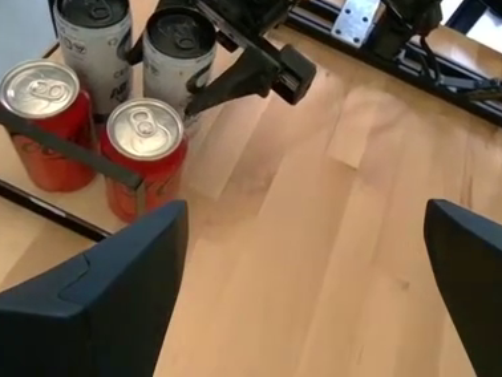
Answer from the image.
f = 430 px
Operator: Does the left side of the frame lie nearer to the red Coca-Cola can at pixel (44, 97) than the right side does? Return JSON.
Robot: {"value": "yes"}
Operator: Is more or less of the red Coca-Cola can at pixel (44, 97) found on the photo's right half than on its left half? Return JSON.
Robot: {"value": "less"}
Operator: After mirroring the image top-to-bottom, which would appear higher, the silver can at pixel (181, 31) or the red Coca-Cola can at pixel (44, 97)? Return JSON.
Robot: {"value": "the red Coca-Cola can"}
